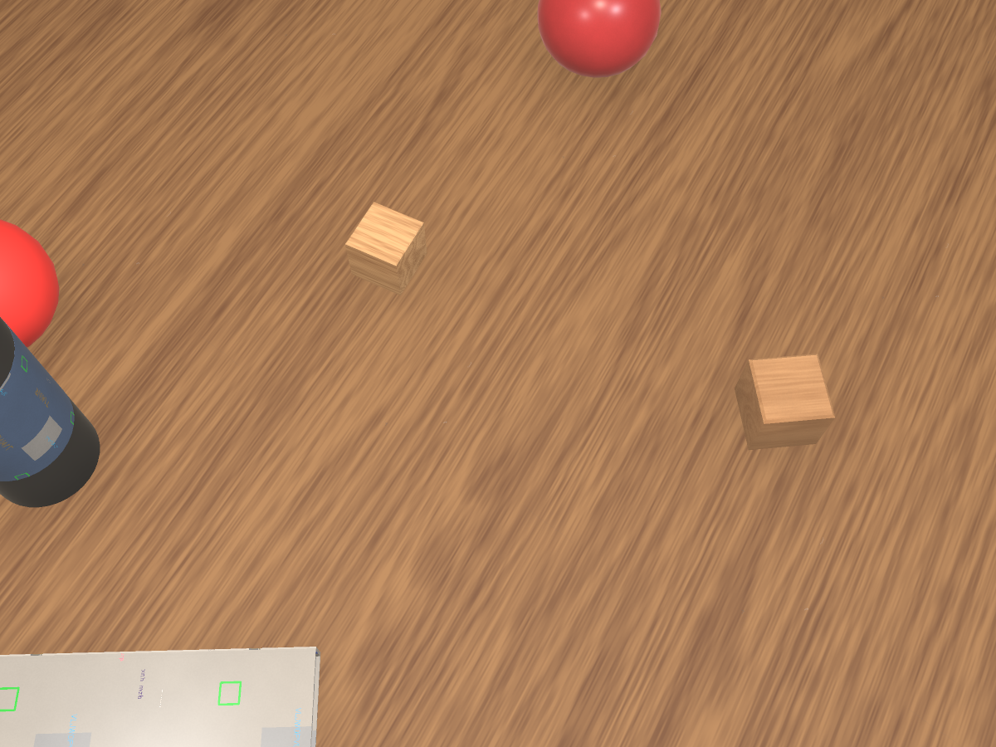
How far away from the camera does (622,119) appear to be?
2.237ft

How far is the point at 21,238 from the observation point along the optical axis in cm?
56.2

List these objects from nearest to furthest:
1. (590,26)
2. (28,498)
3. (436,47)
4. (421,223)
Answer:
1. (28,498)
2. (421,223)
3. (590,26)
4. (436,47)

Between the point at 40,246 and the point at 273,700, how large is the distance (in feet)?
0.951

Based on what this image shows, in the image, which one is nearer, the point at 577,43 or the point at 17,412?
the point at 17,412

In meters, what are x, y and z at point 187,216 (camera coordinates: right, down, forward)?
(-0.197, -0.100, 0.643)

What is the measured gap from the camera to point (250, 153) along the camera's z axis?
26.23 inches

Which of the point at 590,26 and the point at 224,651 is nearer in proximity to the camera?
the point at 224,651

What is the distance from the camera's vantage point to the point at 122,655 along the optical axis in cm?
50.4

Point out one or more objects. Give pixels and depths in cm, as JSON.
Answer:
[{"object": "block", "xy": [783, 402], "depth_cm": 54.4}]

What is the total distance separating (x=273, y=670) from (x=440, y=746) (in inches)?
3.57

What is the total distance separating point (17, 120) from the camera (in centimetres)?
67.7

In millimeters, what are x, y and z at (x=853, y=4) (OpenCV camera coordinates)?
(257, -266, 732)

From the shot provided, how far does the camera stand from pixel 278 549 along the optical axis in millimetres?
545

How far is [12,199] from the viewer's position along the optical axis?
0.648 m

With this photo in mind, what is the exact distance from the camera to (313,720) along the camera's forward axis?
0.504 metres

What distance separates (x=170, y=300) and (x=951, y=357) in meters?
0.469

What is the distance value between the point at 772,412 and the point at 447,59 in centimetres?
34.2
